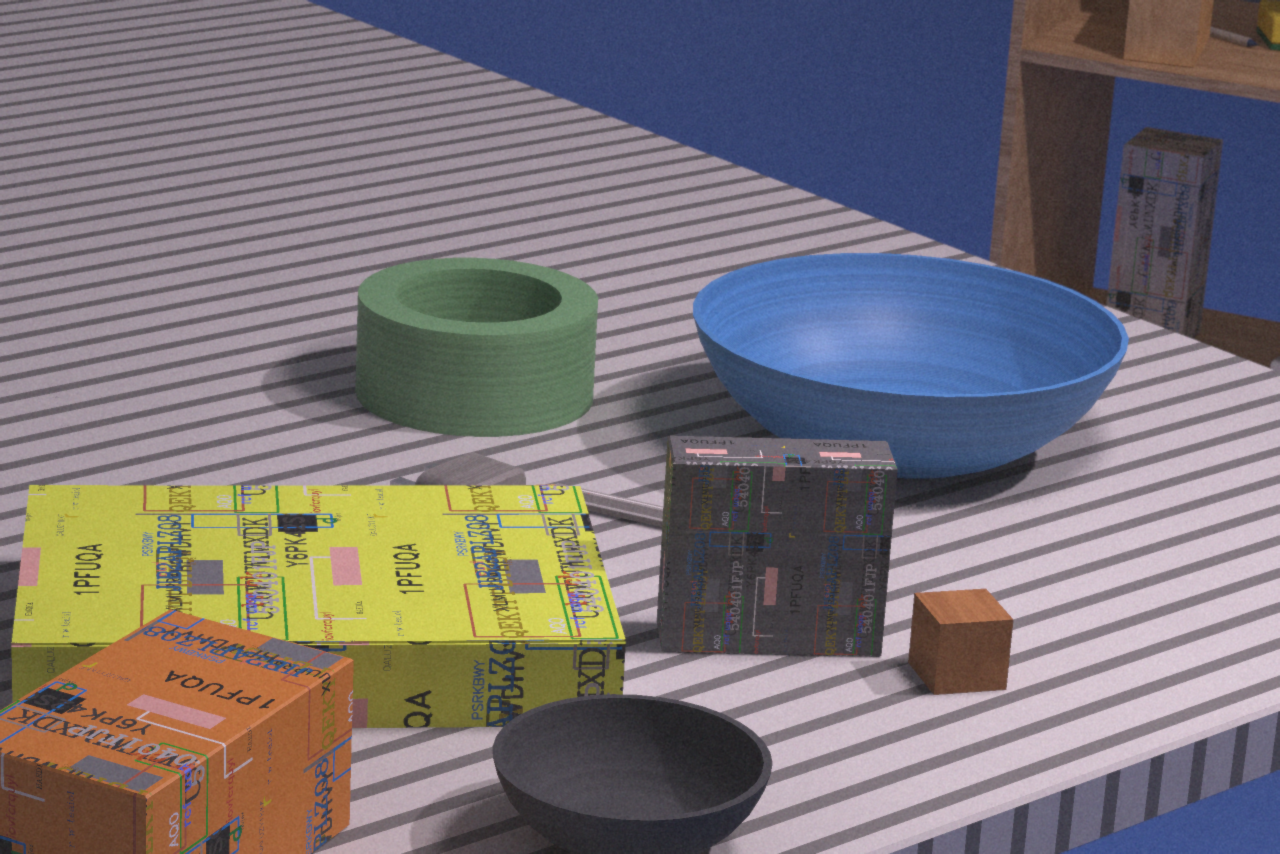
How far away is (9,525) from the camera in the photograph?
4.474ft

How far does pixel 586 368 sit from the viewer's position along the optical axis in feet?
4.954

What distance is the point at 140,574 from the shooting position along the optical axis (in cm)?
124.0

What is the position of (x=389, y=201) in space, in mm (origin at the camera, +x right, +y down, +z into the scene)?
(-135, -122, 1808)

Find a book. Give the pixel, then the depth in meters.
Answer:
[338, 581], 1.244 meters

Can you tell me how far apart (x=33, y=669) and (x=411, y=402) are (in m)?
0.339

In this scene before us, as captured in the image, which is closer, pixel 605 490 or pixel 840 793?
pixel 840 793

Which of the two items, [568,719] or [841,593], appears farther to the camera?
[841,593]

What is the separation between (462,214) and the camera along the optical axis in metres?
1.793

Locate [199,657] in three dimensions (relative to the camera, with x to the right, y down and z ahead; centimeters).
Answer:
(-14.6, 7.6, 110.7)

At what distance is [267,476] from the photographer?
1.428 meters

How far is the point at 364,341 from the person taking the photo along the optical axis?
1502 millimetres

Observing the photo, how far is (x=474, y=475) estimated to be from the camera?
1377 millimetres

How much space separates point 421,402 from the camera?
1484mm

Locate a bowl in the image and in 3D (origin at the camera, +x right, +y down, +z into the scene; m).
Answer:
[911, 351], at (0.127, -0.035, 1.563)

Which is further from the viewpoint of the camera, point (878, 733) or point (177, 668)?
point (878, 733)

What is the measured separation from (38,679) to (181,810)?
169 millimetres

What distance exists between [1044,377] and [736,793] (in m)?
0.441

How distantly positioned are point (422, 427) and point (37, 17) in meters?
0.759
